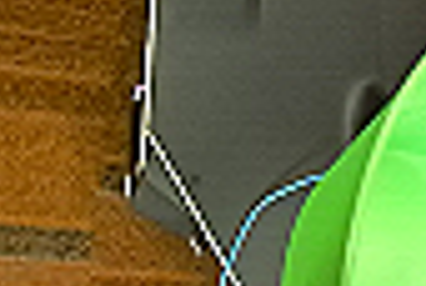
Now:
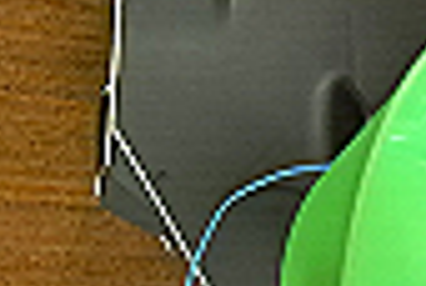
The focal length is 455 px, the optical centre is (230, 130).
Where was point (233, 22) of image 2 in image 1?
[264, 28]
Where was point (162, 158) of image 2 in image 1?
[196, 163]
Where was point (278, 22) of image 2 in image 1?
[308, 28]
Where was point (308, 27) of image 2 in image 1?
[338, 33]
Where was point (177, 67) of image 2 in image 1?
[209, 73]
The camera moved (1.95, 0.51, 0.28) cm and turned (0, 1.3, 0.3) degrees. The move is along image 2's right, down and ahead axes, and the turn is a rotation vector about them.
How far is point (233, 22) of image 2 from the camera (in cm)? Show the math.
Same point in image 1: (264, 28)
Lens distortion: small
With the camera's turn undone = (264, 28) rotated by (0, -1.3, -0.3) degrees = (253, 28)
Disparity in x = 253 - 233 = 20 px
Pixels from centre = 253 - 230 = 23 px
Depth = (focal length × move right - pixels from centre × move ahead) / disparity = (455 × 1.95 - 23 × 0.28) / 20 = (887.25 - 6.44) / 20 = 880.81 / 20 = 44.0 cm
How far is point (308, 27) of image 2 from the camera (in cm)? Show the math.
Same point in image 1: (338, 33)
Lens distortion: small
With the camera's turn undone = (338, 33) rotated by (0, -1.3, -0.3) degrees = (327, 33)
Disparity in x = 327 - 308 = 19 px
Pixels from centre = 327 - 230 = 97 px
Depth = (focal length × move right - pixels from centre × move ahead) / disparity = (455 × 1.95 - 97 × 0.28) / 19 = (887.25 - 27.16) / 19 = 860.09 / 19 = 45.3 cm
